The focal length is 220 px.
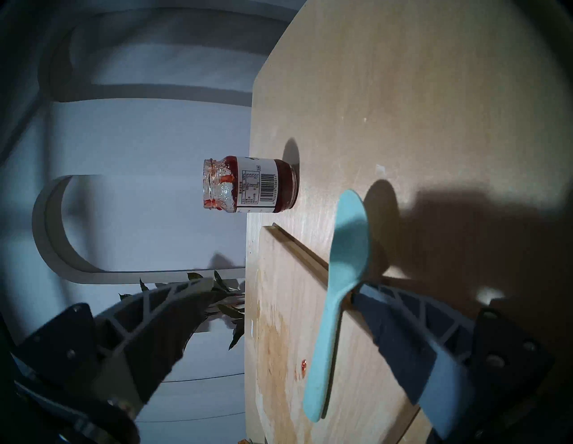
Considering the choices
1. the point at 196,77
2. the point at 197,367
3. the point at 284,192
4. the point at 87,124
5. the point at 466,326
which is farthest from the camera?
the point at 197,367

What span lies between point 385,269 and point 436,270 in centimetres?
2.9

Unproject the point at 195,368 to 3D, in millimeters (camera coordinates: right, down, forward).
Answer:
(-902, 1495, 2039)

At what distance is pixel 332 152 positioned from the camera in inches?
6.18

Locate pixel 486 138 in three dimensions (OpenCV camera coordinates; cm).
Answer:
(6.9, -2.9, 6.1)

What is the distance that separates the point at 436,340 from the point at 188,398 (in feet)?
8.831

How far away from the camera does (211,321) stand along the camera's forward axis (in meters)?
1.752

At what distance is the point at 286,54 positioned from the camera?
0.797ft

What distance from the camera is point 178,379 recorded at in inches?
79.21

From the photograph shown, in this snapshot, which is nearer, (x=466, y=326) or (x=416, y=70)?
(x=466, y=326)

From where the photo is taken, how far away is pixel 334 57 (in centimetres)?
14.7

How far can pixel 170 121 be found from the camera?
133.5cm

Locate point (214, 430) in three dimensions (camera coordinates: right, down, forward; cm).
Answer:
(-71.9, 216.7, 188.5)

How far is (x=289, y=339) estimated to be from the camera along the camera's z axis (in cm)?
19.5

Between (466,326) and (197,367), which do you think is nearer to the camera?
(466,326)

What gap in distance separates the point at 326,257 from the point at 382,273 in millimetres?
58

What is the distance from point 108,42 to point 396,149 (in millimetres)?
2164

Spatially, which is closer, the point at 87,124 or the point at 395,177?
the point at 395,177

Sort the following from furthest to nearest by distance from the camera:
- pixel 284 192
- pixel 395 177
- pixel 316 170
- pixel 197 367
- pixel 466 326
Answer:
pixel 197 367, pixel 284 192, pixel 316 170, pixel 395 177, pixel 466 326

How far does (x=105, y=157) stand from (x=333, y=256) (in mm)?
1705

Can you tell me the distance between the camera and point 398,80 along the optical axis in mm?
96

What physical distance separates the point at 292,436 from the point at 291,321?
0.430ft

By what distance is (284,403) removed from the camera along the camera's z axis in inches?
8.38
